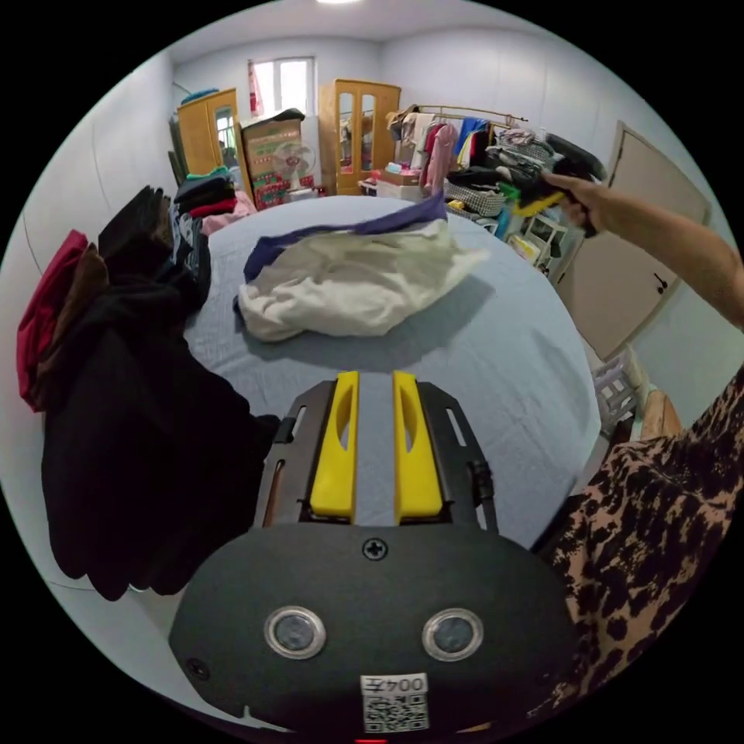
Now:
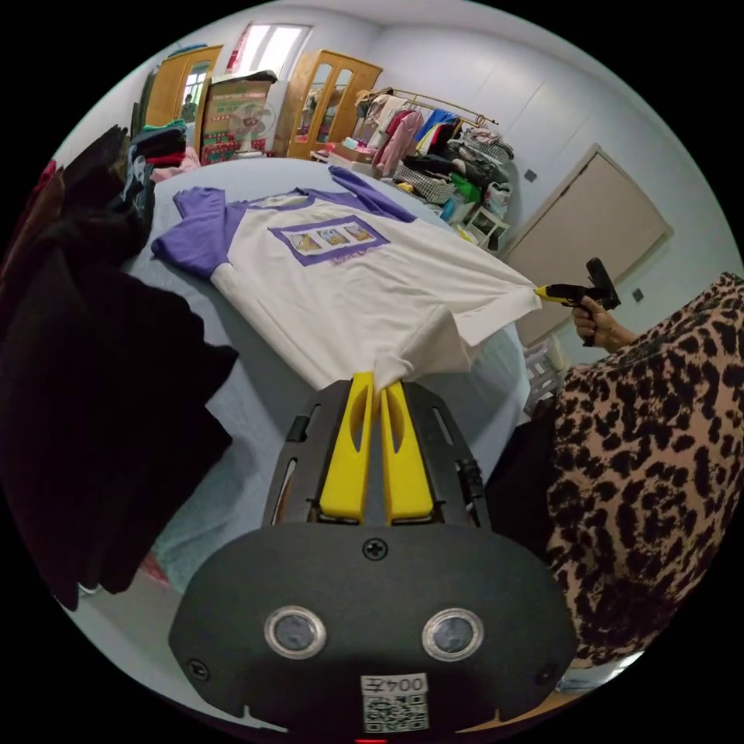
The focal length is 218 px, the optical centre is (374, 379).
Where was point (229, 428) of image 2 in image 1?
hidden
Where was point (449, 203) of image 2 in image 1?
[502, 214]
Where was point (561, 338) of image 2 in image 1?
[637, 348]
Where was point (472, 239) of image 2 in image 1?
[533, 248]
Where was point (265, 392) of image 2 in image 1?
hidden
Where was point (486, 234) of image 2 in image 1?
[546, 241]
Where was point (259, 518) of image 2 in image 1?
hidden
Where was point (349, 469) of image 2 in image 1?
moved
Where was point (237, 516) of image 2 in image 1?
hidden
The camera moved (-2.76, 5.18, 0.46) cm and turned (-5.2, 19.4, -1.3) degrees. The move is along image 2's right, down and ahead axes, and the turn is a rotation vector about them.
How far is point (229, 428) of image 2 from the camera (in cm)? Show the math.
Same point in image 1: hidden, so can't triangulate
Depth ≈ 19.7 cm
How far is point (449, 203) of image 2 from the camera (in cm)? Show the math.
Same point in image 1: (502, 214)
Lens distortion: too large to triangulate
Depth ≈ 141.9 cm
